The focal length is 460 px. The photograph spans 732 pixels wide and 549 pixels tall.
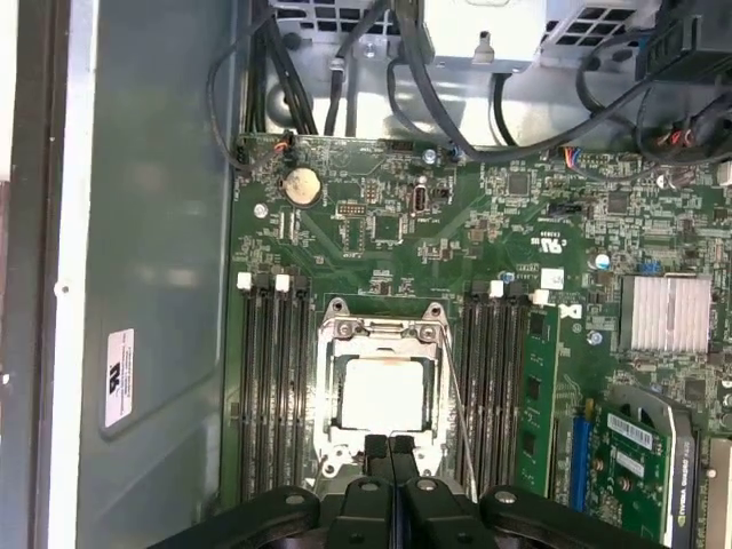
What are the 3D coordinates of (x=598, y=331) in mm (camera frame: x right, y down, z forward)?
(135, 30, 260)

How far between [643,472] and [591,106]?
0.19 m

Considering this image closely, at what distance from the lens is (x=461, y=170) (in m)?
0.26

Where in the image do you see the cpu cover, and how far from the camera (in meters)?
(383, 334), 0.253 meters

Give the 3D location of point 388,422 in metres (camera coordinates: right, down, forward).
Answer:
(0.014, 0.079, 0.252)

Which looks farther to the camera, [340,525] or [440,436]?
[440,436]

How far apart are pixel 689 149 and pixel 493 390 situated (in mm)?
177

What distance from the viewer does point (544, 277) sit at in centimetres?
25.9

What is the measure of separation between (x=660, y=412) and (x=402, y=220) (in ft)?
0.51

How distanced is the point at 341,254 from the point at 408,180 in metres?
0.06

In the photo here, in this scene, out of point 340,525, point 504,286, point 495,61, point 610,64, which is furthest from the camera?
point 610,64

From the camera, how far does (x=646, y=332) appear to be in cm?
25.0

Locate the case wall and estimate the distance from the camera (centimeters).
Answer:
[150, 287], 16.5 centimeters

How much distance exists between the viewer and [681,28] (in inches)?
7.33

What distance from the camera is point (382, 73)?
272 millimetres

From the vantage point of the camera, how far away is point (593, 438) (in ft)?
0.80

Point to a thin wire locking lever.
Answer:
(458,400)

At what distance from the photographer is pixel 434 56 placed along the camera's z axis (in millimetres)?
178

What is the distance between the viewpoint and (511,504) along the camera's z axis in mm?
105

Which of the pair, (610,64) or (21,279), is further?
(610,64)
